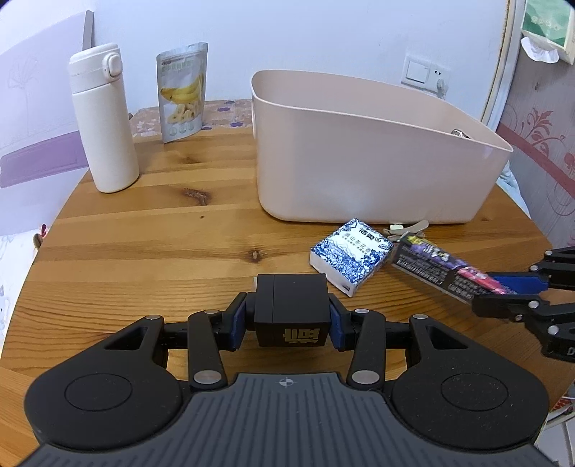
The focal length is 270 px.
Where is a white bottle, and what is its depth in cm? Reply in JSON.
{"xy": [96, 83], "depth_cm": 18.8}
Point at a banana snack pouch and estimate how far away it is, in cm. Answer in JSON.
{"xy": [180, 67], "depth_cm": 32.3}
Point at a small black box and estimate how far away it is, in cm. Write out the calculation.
Position in the image: (292, 304)
Endpoints: (254, 310), (329, 309)
Size in pixels = √((329 - 254)² + (310 - 309)²) = 75 px
Actual size ≈ 3.6 cm
Distance = focal length · actual size / size in pixels = 270 · 3.6 / 75 = 13.0 cm
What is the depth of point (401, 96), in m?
0.347
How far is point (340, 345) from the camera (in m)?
0.104
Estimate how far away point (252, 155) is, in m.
0.364
